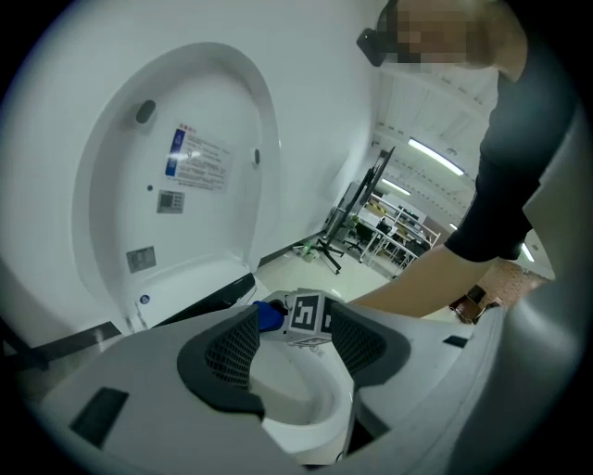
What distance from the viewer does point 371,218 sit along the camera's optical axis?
2755mm

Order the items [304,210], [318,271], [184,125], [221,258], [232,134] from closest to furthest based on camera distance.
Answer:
[184,125] < [232,134] < [221,258] < [304,210] < [318,271]

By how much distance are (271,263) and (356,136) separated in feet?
6.777

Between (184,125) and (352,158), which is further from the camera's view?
(352,158)

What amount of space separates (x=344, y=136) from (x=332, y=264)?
1793mm

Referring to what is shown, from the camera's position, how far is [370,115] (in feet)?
5.512

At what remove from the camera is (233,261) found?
1.389 feet

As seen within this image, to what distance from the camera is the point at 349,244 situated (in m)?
3.624

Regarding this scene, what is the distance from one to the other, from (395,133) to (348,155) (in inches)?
74.53

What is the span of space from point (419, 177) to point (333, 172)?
4.174 metres

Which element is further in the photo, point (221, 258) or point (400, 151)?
point (400, 151)

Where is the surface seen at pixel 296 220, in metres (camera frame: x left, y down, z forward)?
(0.009, -0.177, 1.491)

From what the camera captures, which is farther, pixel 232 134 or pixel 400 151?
pixel 400 151

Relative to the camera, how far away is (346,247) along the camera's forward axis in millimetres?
3293

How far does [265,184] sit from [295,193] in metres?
0.757

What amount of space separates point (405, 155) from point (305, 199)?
12.513 feet

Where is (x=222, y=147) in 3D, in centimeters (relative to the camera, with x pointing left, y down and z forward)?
(15.4, -18.5, 24.3)

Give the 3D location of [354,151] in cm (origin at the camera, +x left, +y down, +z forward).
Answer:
(-91.9, -136.1, 194.5)

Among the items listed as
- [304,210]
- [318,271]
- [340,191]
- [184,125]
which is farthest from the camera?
[340,191]

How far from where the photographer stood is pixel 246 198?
14.49 inches

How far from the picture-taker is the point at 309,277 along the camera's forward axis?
1695mm

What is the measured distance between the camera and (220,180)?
274 mm

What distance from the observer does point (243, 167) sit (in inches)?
12.29
